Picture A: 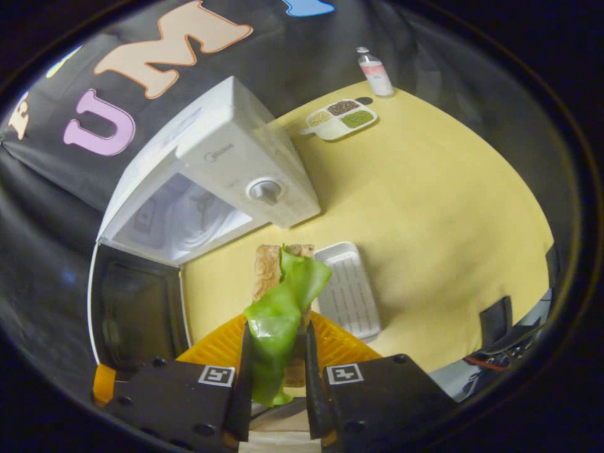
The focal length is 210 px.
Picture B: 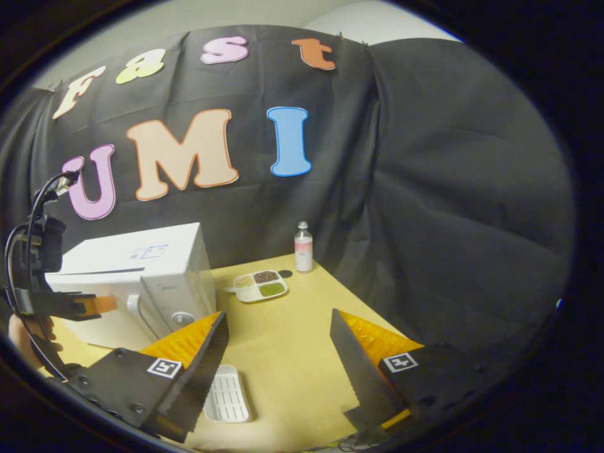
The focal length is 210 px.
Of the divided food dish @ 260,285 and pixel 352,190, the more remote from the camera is pixel 352,190.
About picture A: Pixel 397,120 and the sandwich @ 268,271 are 17 in apart.
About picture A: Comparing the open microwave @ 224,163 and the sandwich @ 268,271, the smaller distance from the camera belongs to the sandwich.
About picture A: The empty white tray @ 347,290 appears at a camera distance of 11 in.
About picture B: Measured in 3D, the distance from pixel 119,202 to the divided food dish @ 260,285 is 23 in.
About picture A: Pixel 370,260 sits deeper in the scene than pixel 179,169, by 3 in.
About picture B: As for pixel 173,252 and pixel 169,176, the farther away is pixel 169,176.
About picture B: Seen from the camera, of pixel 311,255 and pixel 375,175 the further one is pixel 375,175.
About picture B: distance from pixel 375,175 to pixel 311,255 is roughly 20 in
